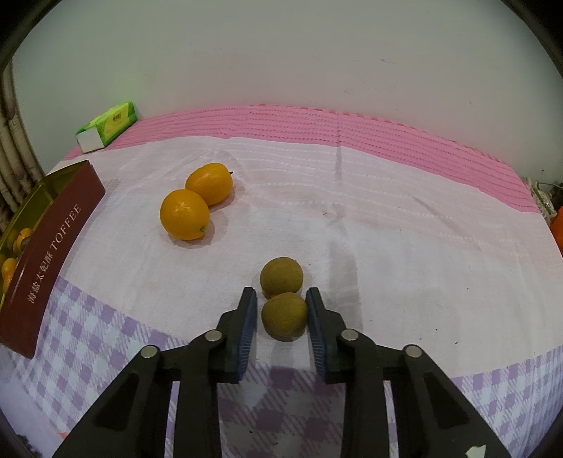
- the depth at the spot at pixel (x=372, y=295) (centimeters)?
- 12 cm
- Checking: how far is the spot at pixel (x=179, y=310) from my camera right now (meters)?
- 0.12 m
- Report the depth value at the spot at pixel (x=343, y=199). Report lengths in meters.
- 0.18 m
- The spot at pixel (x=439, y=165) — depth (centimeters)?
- 24 cm
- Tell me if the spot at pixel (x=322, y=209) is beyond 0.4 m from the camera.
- nope
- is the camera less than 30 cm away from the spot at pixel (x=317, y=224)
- yep
